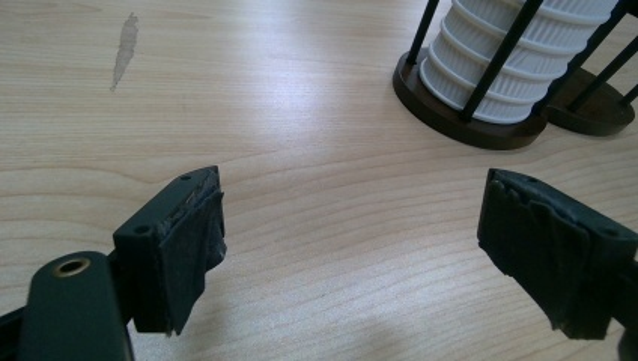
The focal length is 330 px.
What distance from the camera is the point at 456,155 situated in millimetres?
193

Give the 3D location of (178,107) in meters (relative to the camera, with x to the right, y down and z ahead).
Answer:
(-0.075, -0.039, 0.173)

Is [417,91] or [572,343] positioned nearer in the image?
[572,343]

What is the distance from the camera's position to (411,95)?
0.691 feet

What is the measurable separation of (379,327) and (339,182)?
0.224ft

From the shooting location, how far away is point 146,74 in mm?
187

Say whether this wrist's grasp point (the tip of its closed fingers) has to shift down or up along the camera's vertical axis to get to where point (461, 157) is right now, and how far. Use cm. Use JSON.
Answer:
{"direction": "up", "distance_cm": 2.1}

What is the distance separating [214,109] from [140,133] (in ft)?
0.129

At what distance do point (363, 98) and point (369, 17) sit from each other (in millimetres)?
141

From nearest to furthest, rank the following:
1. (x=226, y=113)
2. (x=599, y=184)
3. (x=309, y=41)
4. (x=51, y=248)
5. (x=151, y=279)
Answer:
(x=151, y=279), (x=51, y=248), (x=226, y=113), (x=599, y=184), (x=309, y=41)

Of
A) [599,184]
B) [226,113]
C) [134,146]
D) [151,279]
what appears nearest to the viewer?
[151,279]

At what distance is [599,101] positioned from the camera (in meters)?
0.254

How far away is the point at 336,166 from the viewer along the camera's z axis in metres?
0.167

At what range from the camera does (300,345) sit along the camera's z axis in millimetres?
107

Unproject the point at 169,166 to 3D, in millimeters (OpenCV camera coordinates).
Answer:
(-67, -7, 146)

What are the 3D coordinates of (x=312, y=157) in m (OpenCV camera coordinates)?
(-0.004, -0.012, 0.168)

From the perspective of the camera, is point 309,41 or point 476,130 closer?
point 476,130

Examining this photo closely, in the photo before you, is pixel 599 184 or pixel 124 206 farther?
pixel 599 184

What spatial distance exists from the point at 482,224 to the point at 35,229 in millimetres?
151

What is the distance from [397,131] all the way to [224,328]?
142mm

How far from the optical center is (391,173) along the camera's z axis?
17.1 centimetres

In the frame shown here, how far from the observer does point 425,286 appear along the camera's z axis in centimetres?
13.1

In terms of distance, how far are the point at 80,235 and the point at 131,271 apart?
74 millimetres

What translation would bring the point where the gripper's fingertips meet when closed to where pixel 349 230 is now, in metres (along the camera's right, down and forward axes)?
(0.004, 0.014, 0.028)

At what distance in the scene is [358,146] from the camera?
0.591ft

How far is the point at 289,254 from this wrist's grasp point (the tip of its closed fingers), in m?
0.034

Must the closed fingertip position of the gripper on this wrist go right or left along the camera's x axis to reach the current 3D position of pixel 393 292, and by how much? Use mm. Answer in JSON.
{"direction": "right", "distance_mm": 19}
